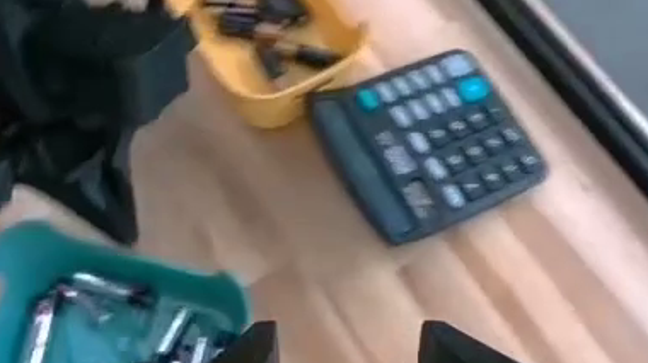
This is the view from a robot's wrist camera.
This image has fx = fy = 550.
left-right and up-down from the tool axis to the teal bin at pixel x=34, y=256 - left 17.2 centimetres / down 6.3 centimetres
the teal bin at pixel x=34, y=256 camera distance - 33.0 centimetres
